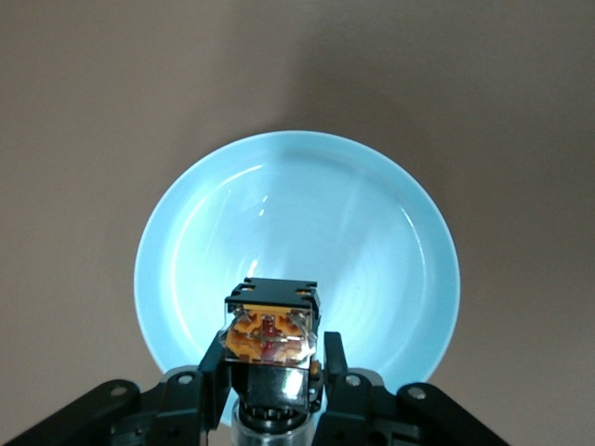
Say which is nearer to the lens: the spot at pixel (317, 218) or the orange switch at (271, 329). the orange switch at (271, 329)
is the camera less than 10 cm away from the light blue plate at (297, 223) no
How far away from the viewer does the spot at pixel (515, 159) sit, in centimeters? 20.8 cm
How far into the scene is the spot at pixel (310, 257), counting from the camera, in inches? 8.5 in
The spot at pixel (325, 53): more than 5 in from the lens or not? yes
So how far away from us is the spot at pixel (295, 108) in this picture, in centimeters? 20.5 cm
